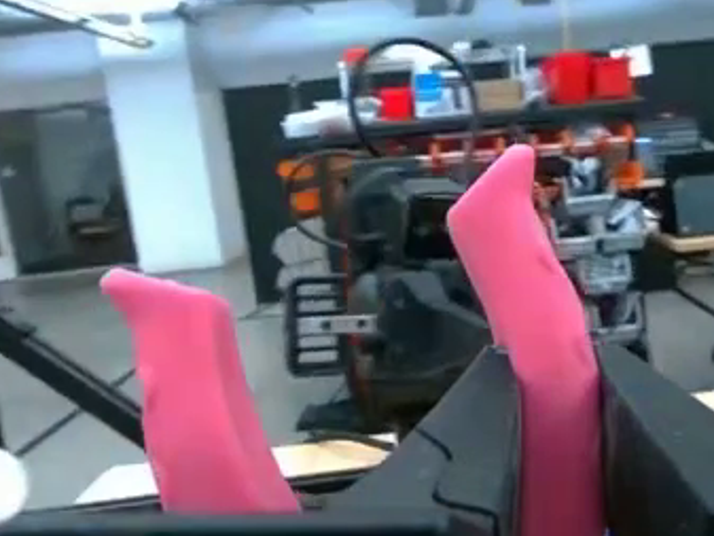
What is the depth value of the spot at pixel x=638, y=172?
about 2.14 meters
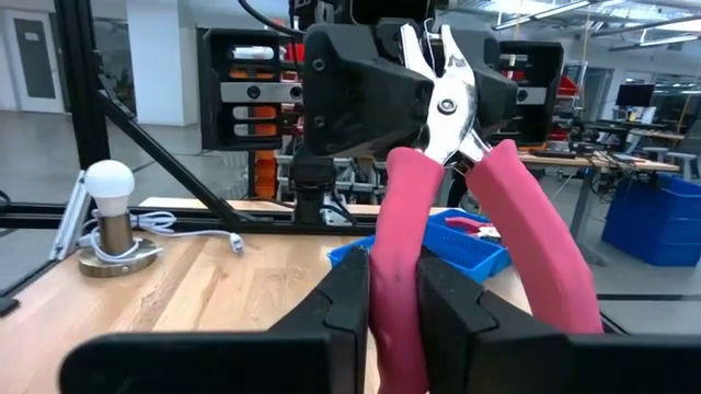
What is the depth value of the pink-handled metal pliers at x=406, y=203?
about 0.10 meters
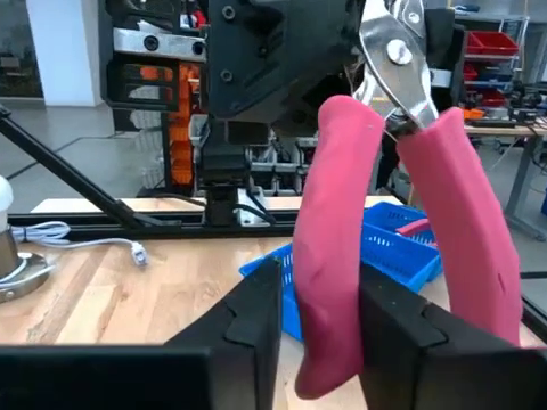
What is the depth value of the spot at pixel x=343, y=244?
about 0.09 meters
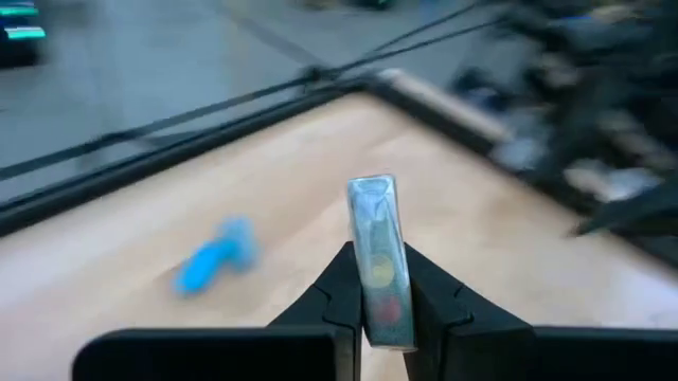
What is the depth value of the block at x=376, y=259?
about 0.08 meters
